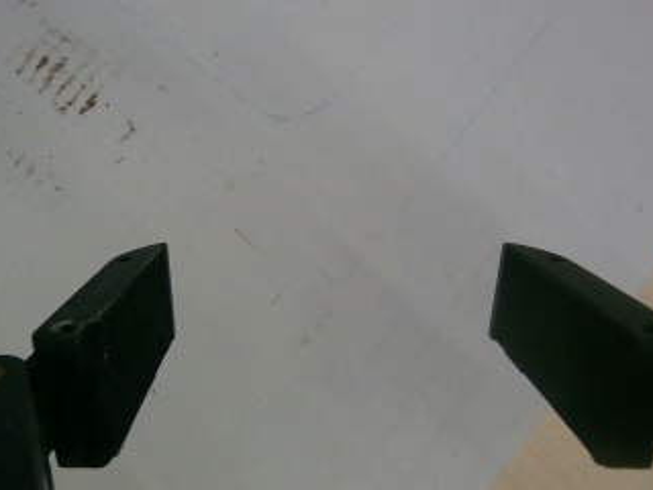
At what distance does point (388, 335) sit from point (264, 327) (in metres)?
0.067

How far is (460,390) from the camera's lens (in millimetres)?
236

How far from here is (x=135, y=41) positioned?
0.886ft

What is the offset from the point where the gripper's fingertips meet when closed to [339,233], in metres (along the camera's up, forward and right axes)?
(0.013, 0.137, 0.007)

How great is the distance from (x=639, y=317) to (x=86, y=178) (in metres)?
0.270

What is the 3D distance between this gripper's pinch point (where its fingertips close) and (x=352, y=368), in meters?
0.139

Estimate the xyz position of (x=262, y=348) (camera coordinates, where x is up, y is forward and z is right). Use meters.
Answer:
(-0.056, 0.239, -0.035)

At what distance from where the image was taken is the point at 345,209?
25.2 centimetres

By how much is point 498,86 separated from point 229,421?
0.241 m

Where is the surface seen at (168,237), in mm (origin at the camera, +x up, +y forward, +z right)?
(4, 249, -91)

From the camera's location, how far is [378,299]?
0.243 m

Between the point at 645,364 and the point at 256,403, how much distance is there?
197 mm

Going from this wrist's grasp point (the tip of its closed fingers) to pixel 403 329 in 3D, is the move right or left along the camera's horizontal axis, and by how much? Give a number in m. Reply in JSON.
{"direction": "right", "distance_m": 0.041}

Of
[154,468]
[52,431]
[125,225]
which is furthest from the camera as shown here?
[125,225]

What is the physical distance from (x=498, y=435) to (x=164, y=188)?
0.739ft

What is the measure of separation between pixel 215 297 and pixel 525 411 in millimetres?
173

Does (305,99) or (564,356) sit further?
(305,99)

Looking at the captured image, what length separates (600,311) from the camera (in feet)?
0.249

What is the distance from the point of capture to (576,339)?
81 millimetres

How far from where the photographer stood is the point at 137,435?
23.1cm

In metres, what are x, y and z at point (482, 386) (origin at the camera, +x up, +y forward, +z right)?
(-0.073, 0.236, 0.080)

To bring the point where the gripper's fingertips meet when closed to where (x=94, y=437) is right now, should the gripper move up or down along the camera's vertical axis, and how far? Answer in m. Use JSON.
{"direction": "down", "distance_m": 0.024}

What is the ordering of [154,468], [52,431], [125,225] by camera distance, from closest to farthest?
1. [52,431]
2. [154,468]
3. [125,225]

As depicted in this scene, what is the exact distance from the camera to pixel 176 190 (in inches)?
9.99

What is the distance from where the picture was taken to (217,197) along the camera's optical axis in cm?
25.3

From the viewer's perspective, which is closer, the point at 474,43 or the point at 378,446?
the point at 378,446
